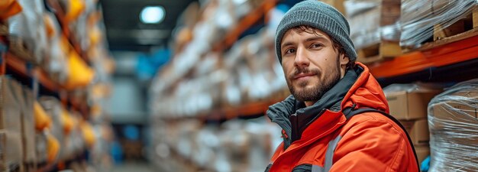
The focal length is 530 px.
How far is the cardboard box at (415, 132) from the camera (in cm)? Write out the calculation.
Edge pixels: (400, 121), (427, 121)
Physical span ≈ 13.6 cm
Span in the image = 427 - 400 = 27 px
Distance = focal length * physical span / span in the image = 530 * 13.6 / 27 = 267.0 cm
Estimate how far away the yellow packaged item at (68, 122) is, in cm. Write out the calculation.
Edge pixels: (64, 108), (68, 133)
Physical span ≈ 24.5 cm
Span in the image = sqrt((68 - 64)^2 + (133 - 108)^2) = 25 px
Distance = focal length * physical span / span in the image = 530 * 24.5 / 25 = 519.4 cm
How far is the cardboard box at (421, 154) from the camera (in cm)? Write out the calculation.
Edge pixels: (419, 146), (419, 163)
Physical span ≈ 8.7 cm
Span in the image = 163 - 146 = 17 px
Distance = focal length * physical span / span in the image = 530 * 8.7 / 17 = 271.2 cm
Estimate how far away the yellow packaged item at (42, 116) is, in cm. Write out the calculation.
Edge pixels: (36, 101), (40, 130)
Physical span ≈ 20.9 cm
Span in the image = sqrt((40 - 36)^2 + (130 - 101)^2) = 29 px
Distance = focal length * physical span / span in the image = 530 * 20.9 / 29 = 382.0 cm
